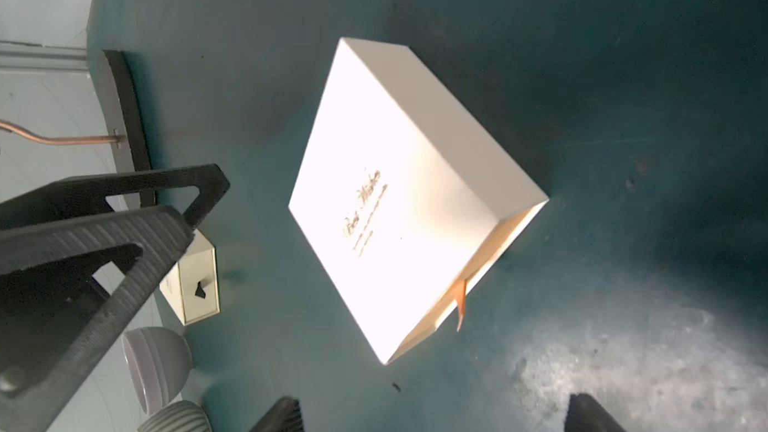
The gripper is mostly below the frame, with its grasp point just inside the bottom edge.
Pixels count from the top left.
- How far must the end effector travel sideways and vertically to aim directly at the box @ (414,200)? No need to be exact. Reply in plain English.
- The in-plane displacement between the gripper axis and the box @ (414,200) amounts to 0 cm to the left and 3 cm up.
- How far is the box @ (414,200) beyond where the jaws currently end, along the gripper axis? No need to be exact. Reply in plain English.
- The gripper's remaining advance to be level with the box @ (414,200) is 6 cm.
